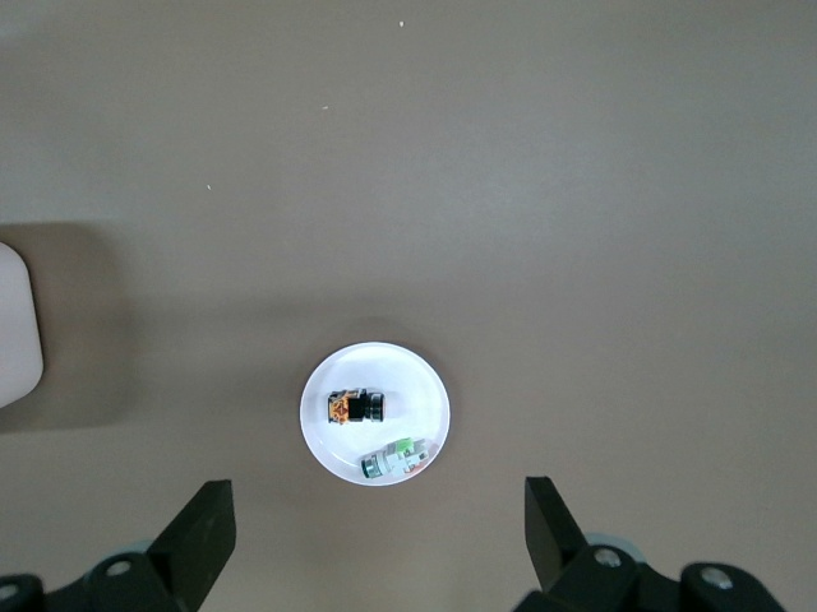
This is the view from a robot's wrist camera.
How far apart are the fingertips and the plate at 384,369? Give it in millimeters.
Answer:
449
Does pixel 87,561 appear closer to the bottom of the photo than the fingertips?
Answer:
yes
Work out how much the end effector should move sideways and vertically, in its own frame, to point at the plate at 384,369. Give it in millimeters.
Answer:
left by 18, then down by 67
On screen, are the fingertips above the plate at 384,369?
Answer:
no
